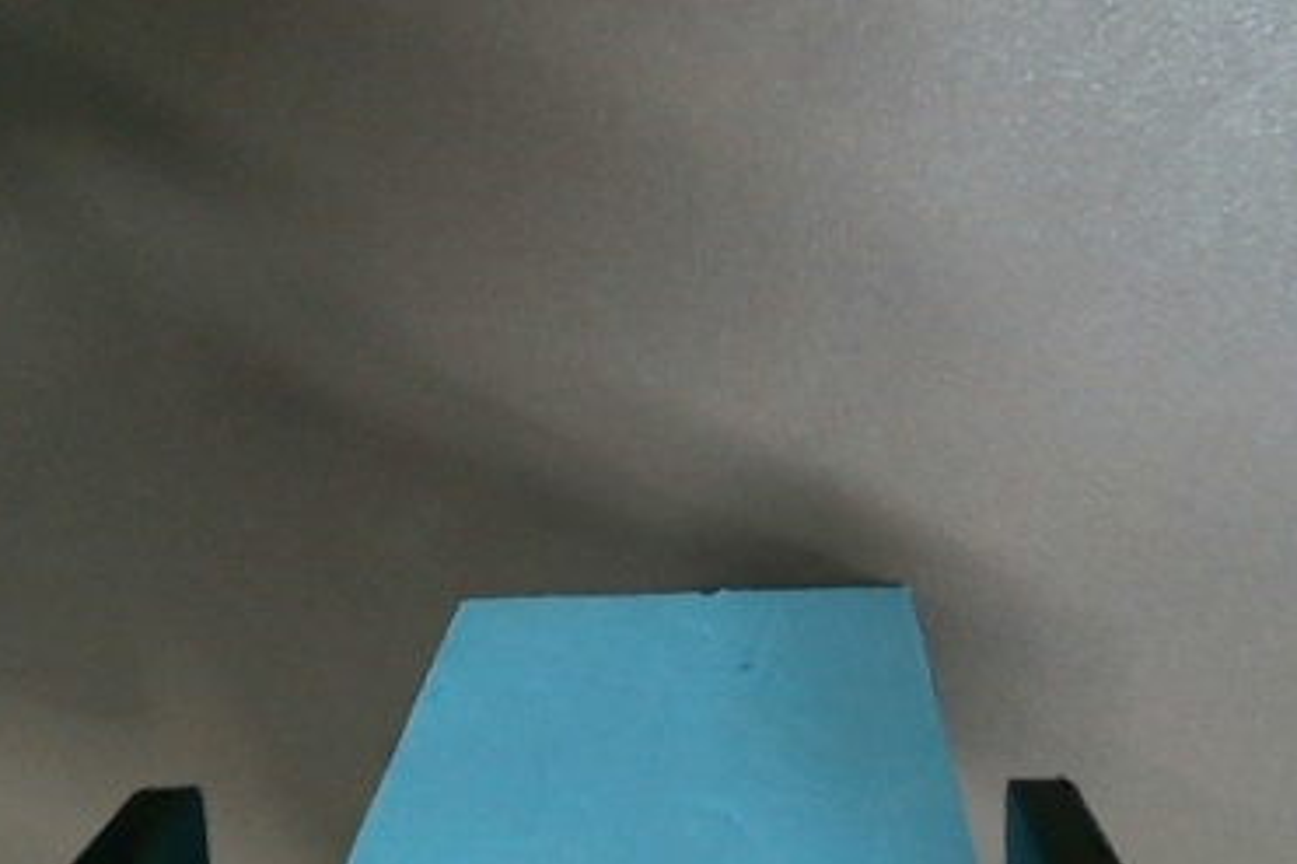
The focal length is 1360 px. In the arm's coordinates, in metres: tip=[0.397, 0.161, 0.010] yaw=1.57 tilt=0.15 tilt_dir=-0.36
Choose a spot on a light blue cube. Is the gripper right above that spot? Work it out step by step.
Light blue cube: pixel (662, 809)
Spot straight below the gripper: (611, 802)
Error right in the image ≈ 0.009 m
Error up in the image ≈ 0.020 m
Image right, in the arm's axes = (cos(yaw), sin(yaw)) = (cos(1.57), sin(1.57)) = (0.001, 1.000)
Image up, in the arm's axes = (-sin(yaw), cos(yaw)) = (-1.000, 0.001)
Move = error right * image right + error up * image up = 0.009 * (0.001, 1.000) + 0.020 * (-1.000, 0.001) = (-0.020, 0.009) m
Goal = tip + move = (0.397, 0.161) + (-0.020, 0.009) = (0.377, 0.170) m
Distance to move = sqrt((-0.020)^2 + 0.009^2) = 0.022 m
Lined up (within 0.02 m)? 0.022 >= 0.02, so no
